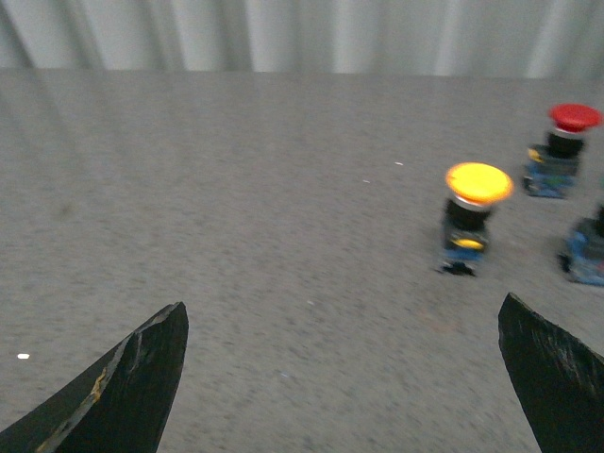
Operator: How far is the point at <239, 274> from where the picture was taken? [m]
Robot: About 0.291 metres
Operator: Which of the point at <284, 95> or the point at <145, 386> is the shorter distance from the camera?
Robot: The point at <145, 386>
Operator: what depth is the point at <14, 347> at
[m]
Robot: About 0.245 metres
Operator: Distance of the point at <293, 365> from the lens? [m]
Robot: About 0.229 metres
Operator: What is the depth value of the point at <282, 357>? [m]
Robot: About 0.233 metres
Operator: Find the distance between the point at <145, 386> and the point at <284, 95>. [m]
Robot: About 0.591 metres
Operator: Next, the distance between the point at <239, 274> and the point at <14, 347>. [m]
Robot: About 0.154 metres
